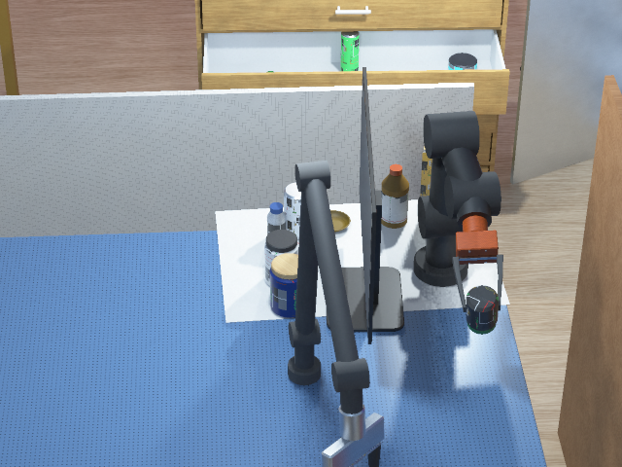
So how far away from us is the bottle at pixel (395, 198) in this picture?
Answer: Around 3.73 m.
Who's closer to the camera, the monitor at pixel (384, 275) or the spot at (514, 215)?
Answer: The monitor at pixel (384, 275) is nearer.
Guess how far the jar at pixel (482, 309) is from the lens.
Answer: The camera is 3.20 m from the jar at pixel (482, 309).
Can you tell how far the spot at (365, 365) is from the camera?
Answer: About 2.79 m.
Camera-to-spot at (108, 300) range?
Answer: 3.57 m or so.
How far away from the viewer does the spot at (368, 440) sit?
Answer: Approximately 2.90 m.
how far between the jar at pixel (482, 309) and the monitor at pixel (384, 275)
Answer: My estimate is 0.46 m.
